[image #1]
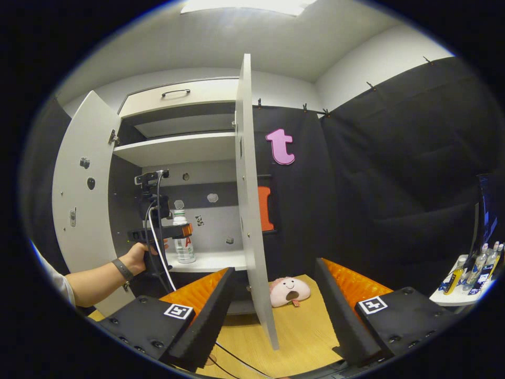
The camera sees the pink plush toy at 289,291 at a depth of 74 cm.
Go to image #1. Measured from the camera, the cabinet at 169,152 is 61 cm away.
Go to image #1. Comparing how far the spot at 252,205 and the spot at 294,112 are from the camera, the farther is the spot at 294,112.
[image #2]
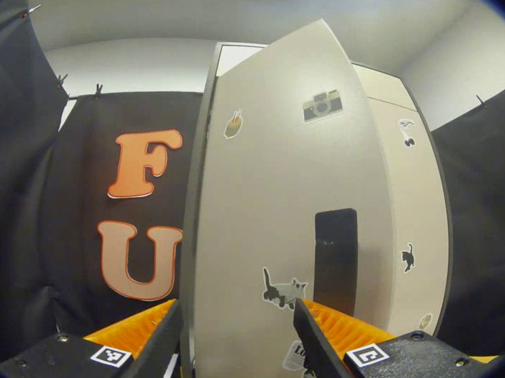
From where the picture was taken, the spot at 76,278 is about 57 cm away.
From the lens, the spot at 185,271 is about 29 cm away.
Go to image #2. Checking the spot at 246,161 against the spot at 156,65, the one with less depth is the spot at 246,161.
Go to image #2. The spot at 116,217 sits 69 cm from the camera.
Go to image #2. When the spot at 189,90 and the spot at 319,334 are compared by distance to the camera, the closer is the spot at 319,334.
